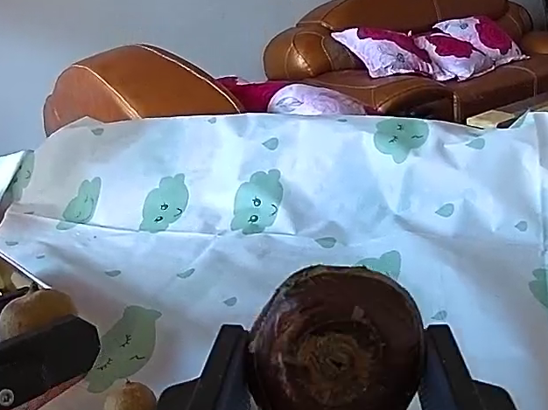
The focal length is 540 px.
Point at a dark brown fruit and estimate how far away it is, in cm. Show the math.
Pixel: (335, 355)
Edges: (248, 360), (422, 367)
Apparent size = √((422 − 248)² + (367 − 360)²) = 174 px
Actual size ≈ 3.7 cm
Depth = focal length × actual size / apparent size = 540 × 3.7 / 174 = 11.5 cm
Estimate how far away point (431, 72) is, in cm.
253.2
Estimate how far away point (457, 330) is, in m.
0.265
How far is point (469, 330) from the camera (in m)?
0.262
